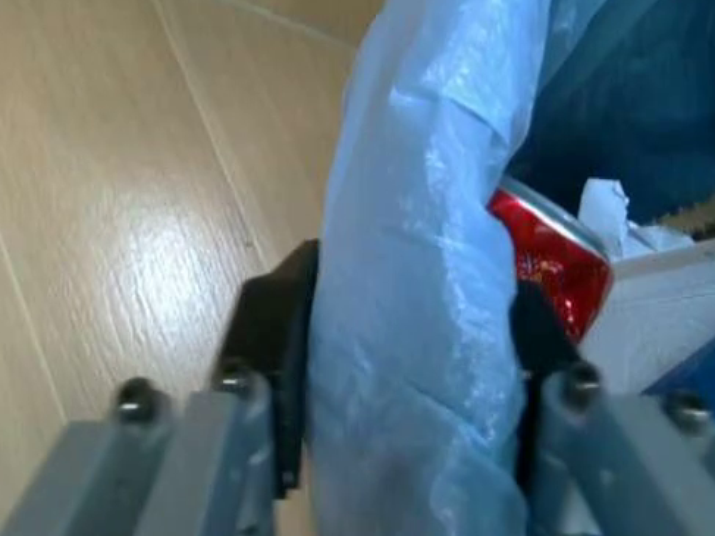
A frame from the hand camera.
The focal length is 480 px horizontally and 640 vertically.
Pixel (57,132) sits 306 mm from the camera.
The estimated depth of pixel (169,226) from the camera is 306 mm.
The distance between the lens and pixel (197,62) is 325 mm.
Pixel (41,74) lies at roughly 310 mm from the camera.
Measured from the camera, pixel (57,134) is 306 mm away.
